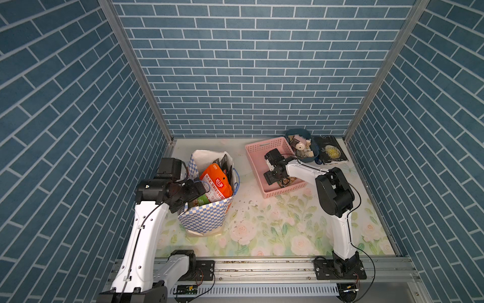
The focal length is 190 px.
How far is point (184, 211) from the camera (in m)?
0.65
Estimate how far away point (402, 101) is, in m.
0.82
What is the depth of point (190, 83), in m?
0.98
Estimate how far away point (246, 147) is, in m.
1.08
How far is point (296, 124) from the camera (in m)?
1.19
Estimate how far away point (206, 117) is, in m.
1.15
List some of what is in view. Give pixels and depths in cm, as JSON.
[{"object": "black book with yellow picture", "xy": [329, 152], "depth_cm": 114.5}, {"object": "pink paper roll", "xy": [300, 146], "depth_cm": 110.6}]
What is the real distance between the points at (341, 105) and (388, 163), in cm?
40.0
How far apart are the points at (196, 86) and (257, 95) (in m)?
0.33
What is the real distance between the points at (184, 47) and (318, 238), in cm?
105.4
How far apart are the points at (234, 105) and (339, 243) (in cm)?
83.8
